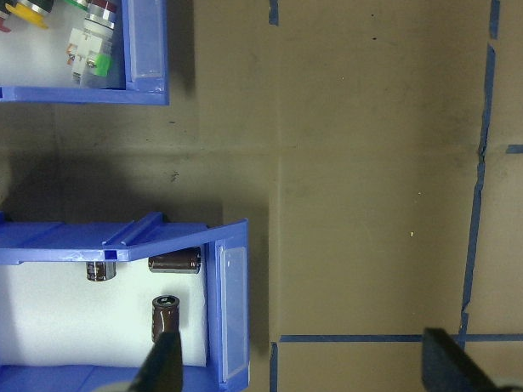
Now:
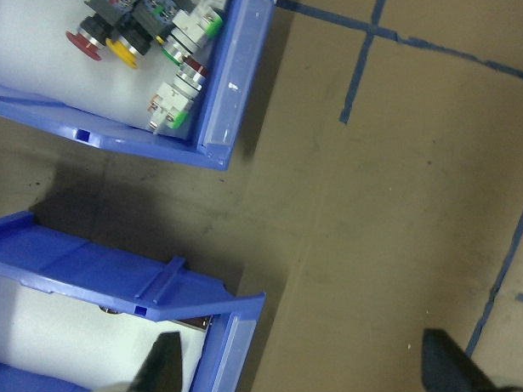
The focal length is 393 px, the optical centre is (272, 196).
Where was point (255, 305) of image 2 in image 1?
[238, 231]
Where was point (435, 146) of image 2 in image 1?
[375, 19]
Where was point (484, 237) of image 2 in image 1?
[454, 98]
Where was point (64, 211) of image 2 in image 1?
[31, 201]
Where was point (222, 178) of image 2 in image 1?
[171, 119]
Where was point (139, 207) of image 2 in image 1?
[102, 174]
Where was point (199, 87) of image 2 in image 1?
[112, 25]
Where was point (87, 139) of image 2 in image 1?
[1, 95]
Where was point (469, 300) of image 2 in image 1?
[459, 169]
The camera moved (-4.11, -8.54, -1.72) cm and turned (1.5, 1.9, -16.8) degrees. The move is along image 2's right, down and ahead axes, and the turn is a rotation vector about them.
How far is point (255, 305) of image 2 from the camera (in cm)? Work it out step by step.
In image 1: (238, 231)
Lens distortion: small
With the camera's turn undone = (238, 231) rotated by (-1.5, -1.9, 16.8) degrees = (215, 228)
Parallax in y = 228 - 305 = -77 px
Pixels from centre = 228 - 196 = 32 px
Depth = (focal length × move down - pixels from centre × move ahead) / parallax = (393 × (-8.54) - 32 × (-1.72)) / (-77) = (-3356.22 - (-55.04)) / (-77) = -3301.18 / (-77) = 42.9 cm
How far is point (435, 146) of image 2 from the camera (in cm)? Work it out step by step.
In image 1: (375, 19)
Lens distortion: small
With the camera's turn undone = (375, 19) rotated by (-1.5, -1.9, 16.8) degrees = (405, 67)
Parallax in y = 67 - 146 = -79 px
Pixels from centre = 67 - 196 = -129 px
Depth = (focal length × move down - pixels from centre × move ahead) / parallax = (393 × (-8.54) - (-129) × (-1.72)) / (-79) = (-3356.22 - 221.88) / (-79) = -3578.1 / (-79) = 45.3 cm
